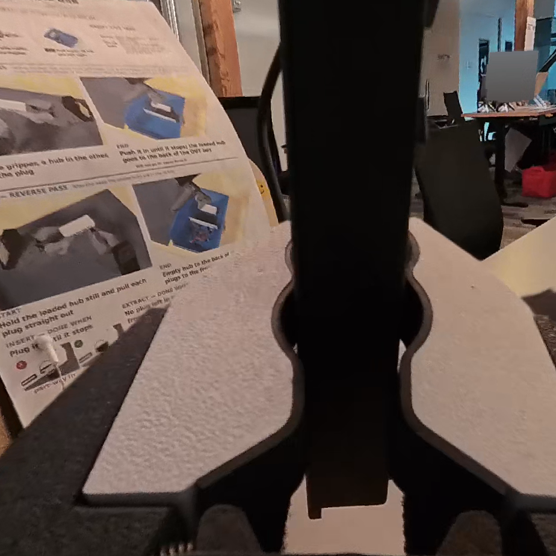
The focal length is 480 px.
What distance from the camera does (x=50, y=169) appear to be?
1.457ft

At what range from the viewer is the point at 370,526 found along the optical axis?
0.46m

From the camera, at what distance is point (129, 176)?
48.0 centimetres

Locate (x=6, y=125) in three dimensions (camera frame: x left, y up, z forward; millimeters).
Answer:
(217, 128, 438)

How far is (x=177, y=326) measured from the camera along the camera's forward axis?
0.308ft

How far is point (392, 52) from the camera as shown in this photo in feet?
0.21

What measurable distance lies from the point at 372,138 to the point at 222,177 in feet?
1.56

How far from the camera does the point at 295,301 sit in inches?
3.66

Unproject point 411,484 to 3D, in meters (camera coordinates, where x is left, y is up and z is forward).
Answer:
(-0.022, -0.032, 0.075)

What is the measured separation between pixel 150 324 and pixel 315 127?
49 mm

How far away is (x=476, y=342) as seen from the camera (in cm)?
8.3

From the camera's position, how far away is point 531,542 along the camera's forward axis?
5.7cm

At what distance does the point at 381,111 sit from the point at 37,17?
1.822 ft

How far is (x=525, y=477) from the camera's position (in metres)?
0.06

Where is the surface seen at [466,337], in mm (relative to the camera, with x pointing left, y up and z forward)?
(-35, -11, 84)
